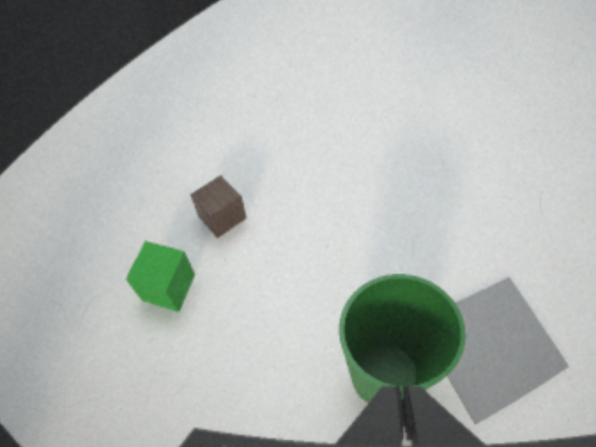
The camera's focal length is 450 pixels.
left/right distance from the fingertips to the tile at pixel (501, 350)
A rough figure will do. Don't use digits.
Right by ninety millimetres.
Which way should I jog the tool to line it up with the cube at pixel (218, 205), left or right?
Left.
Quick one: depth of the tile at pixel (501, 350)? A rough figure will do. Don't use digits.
Three hundred thirty-six millimetres.
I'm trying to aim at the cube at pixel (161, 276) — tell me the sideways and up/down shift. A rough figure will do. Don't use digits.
Left by one hundred seventy-one millimetres, up by nine millimetres.
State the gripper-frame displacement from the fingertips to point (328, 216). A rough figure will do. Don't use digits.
Left by fifty-three millimetres, up by fifty-one millimetres, forward by two hundred fifty-seven millimetres.
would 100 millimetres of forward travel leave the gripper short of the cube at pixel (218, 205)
Yes.
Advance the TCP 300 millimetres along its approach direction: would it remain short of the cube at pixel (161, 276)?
No.
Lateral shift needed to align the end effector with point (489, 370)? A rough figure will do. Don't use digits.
Right by seventy-eight millimetres.
